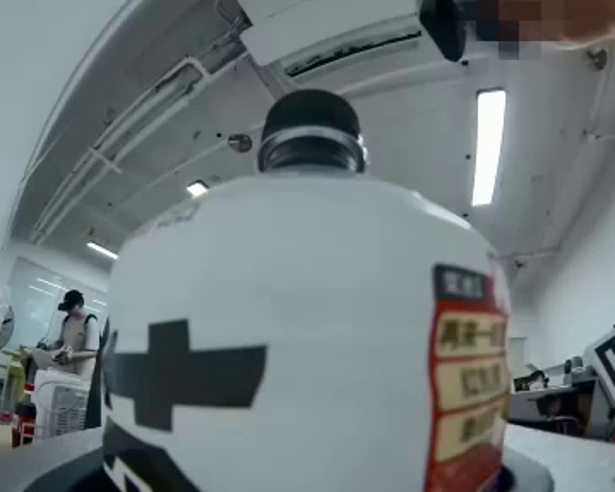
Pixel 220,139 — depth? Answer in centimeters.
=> 295.0cm.
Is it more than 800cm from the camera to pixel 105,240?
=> No.
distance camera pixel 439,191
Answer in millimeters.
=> 3190mm.
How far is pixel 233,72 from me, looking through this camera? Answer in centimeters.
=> 224.2cm.
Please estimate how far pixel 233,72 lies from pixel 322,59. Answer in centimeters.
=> 113.8cm.
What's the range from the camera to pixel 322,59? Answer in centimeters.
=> 153.5cm.
